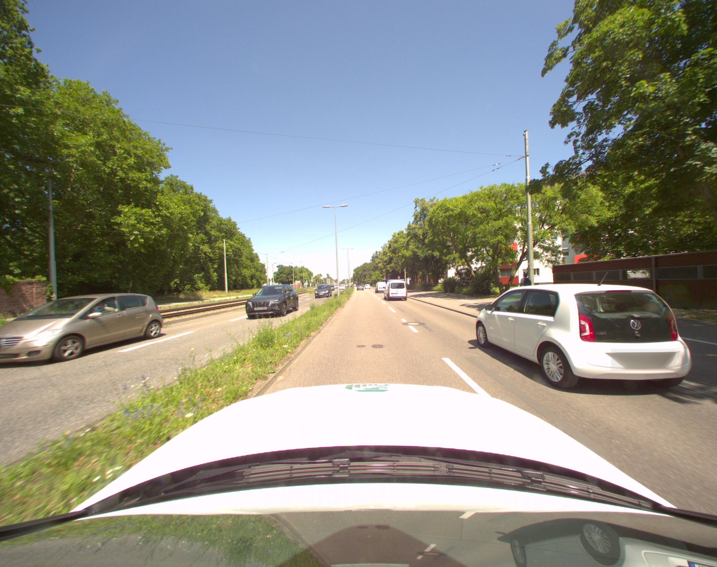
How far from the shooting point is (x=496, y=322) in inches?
219

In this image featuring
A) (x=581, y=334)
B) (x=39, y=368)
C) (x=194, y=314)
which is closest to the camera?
(x=581, y=334)

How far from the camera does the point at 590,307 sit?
337cm

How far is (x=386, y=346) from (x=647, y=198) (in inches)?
486

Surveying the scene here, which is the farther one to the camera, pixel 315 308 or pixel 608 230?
pixel 608 230

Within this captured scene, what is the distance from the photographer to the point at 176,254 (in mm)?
33088

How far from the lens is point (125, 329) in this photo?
7966 millimetres

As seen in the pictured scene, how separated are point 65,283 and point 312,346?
32.9 metres

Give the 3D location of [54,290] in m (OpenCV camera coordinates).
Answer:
(-22.79, 0.65, 19.79)

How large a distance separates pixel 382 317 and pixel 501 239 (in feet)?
35.7

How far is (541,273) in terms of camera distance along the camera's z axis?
137ft

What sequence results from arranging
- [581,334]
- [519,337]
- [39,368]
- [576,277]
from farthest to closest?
[576,277]
[39,368]
[519,337]
[581,334]

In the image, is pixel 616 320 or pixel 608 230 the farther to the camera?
pixel 608 230

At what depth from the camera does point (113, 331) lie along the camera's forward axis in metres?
7.56

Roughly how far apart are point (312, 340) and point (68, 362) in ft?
18.0

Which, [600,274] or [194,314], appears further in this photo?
[194,314]

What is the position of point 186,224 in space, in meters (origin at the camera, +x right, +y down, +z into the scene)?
(-18.99, -6.08, 28.83)

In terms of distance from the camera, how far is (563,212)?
1816 cm

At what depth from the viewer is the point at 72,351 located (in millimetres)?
7380

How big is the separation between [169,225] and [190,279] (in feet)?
81.9

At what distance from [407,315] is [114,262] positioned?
28.9m

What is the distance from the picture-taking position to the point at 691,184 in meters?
8.36

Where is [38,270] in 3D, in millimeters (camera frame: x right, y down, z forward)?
(-26265, -953, 21671)
